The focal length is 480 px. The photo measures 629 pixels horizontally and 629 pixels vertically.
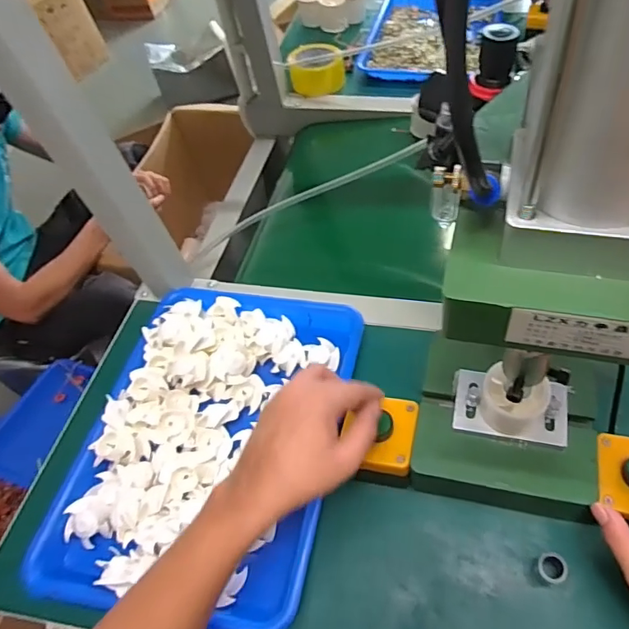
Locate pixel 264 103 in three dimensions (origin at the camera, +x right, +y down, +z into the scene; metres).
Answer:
(-0.083, -0.387, 0.916)

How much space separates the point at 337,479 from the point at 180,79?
2.246 meters

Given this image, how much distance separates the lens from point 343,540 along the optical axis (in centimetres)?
44.0

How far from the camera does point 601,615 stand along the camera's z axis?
372 mm

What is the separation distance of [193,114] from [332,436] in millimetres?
1407

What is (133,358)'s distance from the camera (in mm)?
566

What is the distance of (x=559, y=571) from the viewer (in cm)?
37.0

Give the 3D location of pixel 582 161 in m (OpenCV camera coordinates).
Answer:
(0.108, -0.061, 0.180)

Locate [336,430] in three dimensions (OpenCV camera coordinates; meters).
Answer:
(0.020, 0.089, 0.371)

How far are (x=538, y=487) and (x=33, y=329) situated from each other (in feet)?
3.674

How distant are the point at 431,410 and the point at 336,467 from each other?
5.01 inches

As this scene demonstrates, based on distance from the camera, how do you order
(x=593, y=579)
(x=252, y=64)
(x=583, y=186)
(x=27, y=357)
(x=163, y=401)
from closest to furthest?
1. (x=583, y=186)
2. (x=593, y=579)
3. (x=163, y=401)
4. (x=252, y=64)
5. (x=27, y=357)

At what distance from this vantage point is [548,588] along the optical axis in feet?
1.280

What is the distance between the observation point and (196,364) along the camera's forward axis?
20.72 inches

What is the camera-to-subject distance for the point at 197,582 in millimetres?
332

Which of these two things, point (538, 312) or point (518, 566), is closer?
point (538, 312)

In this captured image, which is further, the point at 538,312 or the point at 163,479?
the point at 163,479

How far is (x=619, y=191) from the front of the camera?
18.3 cm

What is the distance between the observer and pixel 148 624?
0.321m

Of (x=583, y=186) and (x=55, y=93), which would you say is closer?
(x=583, y=186)

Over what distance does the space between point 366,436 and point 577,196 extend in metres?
0.251

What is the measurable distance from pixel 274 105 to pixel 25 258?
2.459 feet

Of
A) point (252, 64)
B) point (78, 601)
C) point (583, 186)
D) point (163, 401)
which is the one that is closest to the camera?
point (583, 186)
